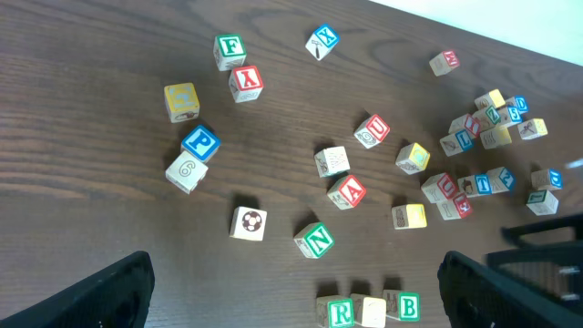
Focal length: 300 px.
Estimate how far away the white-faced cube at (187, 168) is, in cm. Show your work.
Real size ≈ 3.2 cm
Edges: (175, 184), (196, 159)
Apparent size = √((196 − 175)² + (184 − 159)²) = 33 px
Distance from the camera = focal length × real size ÷ apparent size = 300 × 3.2 ÷ 33 = 29.1 cm
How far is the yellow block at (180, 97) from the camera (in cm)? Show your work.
Real size ≈ 3.0 cm
Edges: (167, 100), (196, 95)
Apparent size = √((196 − 167)² + (100 − 95)²) = 29 px
Distance from the camera = focal length × real size ÷ apparent size = 300 × 3.0 ÷ 29 = 31.0 cm
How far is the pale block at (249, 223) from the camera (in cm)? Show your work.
Real size ≈ 3.3 cm
Edges: (232, 221), (264, 226)
Apparent size = √((264 − 232)² + (226 − 221)²) = 32 px
Distance from the camera = focal length × real size ÷ apparent size = 300 × 3.3 ÷ 32 = 30.9 cm
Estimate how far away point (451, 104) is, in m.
0.51
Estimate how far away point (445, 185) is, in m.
0.42
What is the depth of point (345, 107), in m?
0.43
